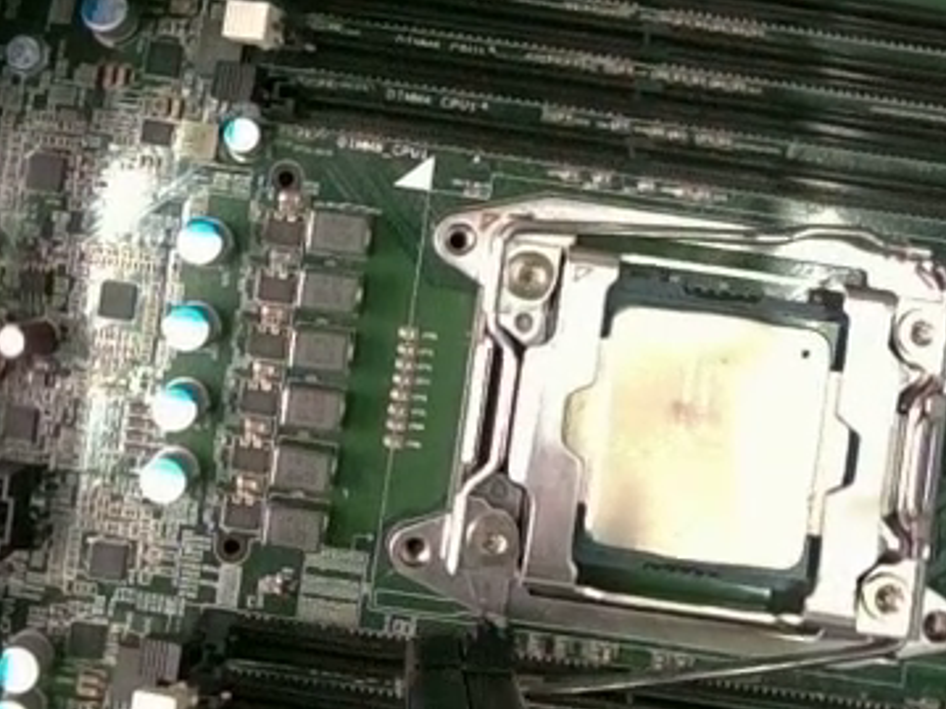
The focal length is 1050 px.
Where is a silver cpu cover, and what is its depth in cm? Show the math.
Pixel: (694, 470)
Edges: (468, 401), (938, 461)
Apparent size = √((938 - 468)² + (461 - 401)²) = 474 px
Actual size ≈ 8.3 cm
Distance = focal length × actual size / apparent size = 1050 × 8.3 / 474 = 18.4 cm
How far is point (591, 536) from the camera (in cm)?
18.0
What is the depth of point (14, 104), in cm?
18.8
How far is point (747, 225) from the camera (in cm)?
18.6
